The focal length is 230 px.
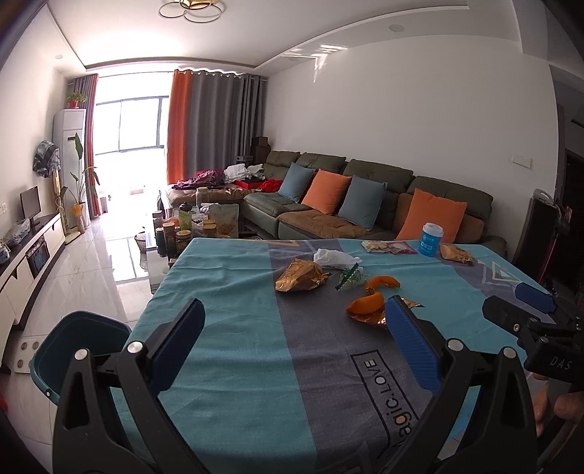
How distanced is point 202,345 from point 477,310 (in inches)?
17.85

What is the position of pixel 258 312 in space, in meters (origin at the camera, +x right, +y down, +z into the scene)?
(-0.049, 0.105, 0.291)

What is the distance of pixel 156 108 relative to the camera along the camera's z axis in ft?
10.159

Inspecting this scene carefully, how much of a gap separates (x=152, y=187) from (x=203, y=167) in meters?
1.253

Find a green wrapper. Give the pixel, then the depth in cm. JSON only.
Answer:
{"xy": [349, 279], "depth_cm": 35.9}

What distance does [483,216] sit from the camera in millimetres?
1159

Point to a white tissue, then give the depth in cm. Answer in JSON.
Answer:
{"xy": [334, 257], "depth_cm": 40.9}

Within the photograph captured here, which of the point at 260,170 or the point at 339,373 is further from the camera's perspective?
the point at 260,170

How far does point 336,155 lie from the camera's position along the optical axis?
8.230ft

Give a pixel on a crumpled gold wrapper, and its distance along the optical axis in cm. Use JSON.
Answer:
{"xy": [372, 318], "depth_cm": 28.1}

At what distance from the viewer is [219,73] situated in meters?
2.974

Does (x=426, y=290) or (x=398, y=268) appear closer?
(x=426, y=290)

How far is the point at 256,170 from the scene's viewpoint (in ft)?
10.416

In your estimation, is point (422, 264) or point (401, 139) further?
point (401, 139)

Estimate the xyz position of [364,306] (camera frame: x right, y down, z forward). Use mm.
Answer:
(98, 100, 295)

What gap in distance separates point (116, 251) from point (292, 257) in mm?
2257

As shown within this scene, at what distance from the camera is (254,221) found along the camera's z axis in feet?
7.630

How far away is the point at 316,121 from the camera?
2.692 m

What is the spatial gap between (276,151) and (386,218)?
2.110 meters

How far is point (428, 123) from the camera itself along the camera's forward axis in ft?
5.036
